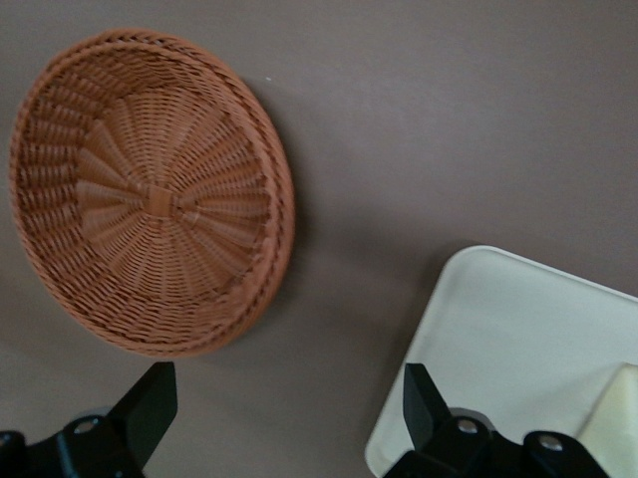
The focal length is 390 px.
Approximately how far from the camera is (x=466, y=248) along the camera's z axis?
0.342 metres

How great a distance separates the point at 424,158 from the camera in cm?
33.7

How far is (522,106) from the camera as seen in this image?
31.3 cm

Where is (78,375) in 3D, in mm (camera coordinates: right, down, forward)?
(-298, 162, 470)

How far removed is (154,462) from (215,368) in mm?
164

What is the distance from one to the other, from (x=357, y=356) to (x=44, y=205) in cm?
35.2

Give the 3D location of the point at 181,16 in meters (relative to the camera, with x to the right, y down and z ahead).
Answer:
(-0.131, -0.214, 0.360)

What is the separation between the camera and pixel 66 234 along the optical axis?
1.333ft

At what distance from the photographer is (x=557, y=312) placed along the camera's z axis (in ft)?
1.100

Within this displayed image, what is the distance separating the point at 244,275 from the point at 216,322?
0.051 m

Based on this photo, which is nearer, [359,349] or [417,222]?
[417,222]

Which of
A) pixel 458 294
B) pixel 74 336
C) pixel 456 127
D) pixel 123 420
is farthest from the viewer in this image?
pixel 74 336

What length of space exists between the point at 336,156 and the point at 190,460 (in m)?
0.392

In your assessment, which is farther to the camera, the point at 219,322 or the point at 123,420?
the point at 219,322

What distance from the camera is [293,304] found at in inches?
15.32

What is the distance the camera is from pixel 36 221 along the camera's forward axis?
38.8 centimetres

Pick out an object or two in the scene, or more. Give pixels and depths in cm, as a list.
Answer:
- tray (498, 328): 34.9 cm
- basket (150, 189): 38.6 cm
- sandwich (613, 419): 33.2 cm

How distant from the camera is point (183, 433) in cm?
45.2
